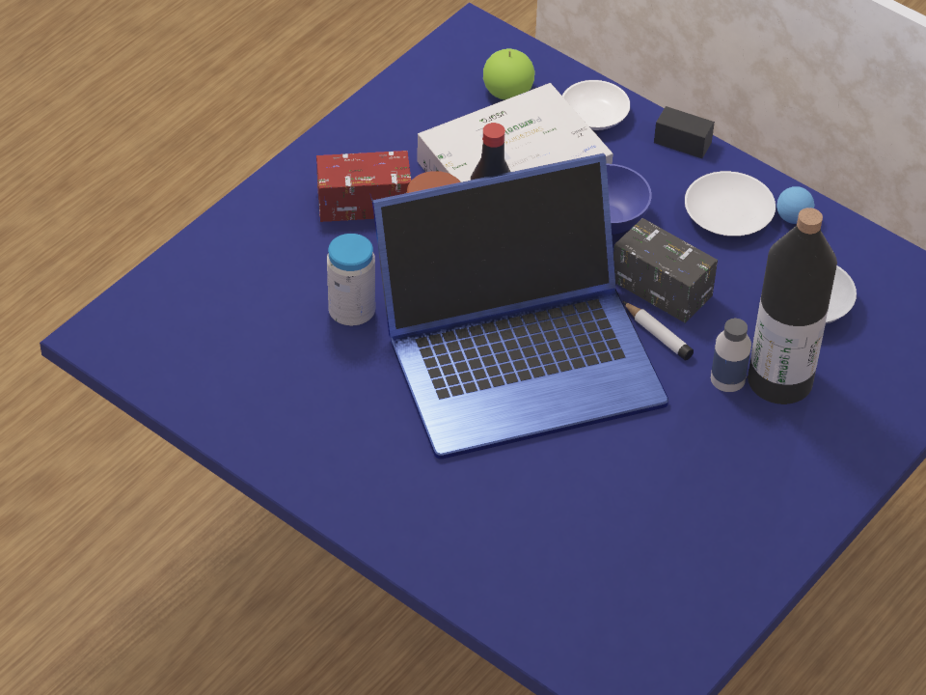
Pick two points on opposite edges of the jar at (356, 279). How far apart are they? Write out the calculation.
Actual size ≈ 6.2 cm
Endpoints: (328, 279), (374, 279)
Size in the image = 374 − 328 = 46 px
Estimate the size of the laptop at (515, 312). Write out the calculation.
Actual size ≈ 35.2 cm
Endpoints: (485, 178), (544, 435)
Size in the image = √((544 − 485)² + (435 − 178)²) = 264 px
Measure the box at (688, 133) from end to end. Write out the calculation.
Actual size ≈ 8.5 cm
Endpoints: (656, 123), (711, 141)
Size in the image = √((711 − 656)² + (141 − 123)²) = 58 px
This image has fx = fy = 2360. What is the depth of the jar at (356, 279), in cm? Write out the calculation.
Depth = focal length × actual size / size in the image = 2360 × 6.2 / 46 = 318.1 cm
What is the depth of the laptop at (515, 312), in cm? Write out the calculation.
Depth = focal length × actual size / size in the image = 2360 × 35.2 / 264 = 314.7 cm
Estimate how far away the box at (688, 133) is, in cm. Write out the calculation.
Depth = focal length × actual size / size in the image = 2360 × 8.5 / 58 = 345.9 cm
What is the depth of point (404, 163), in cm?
333.8
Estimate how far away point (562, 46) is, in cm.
391.0
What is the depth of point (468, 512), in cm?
301.5
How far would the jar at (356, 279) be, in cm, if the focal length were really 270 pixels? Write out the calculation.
Depth = focal length × actual size / size in the image = 270 × 6.2 / 46 = 36.4 cm
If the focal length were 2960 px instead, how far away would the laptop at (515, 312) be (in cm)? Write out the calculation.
Depth = focal length × actual size / size in the image = 2960 × 35.2 / 264 = 394.7 cm
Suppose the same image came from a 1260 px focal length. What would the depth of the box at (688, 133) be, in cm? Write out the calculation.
Depth = focal length × actual size / size in the image = 1260 × 8.5 / 58 = 184.7 cm
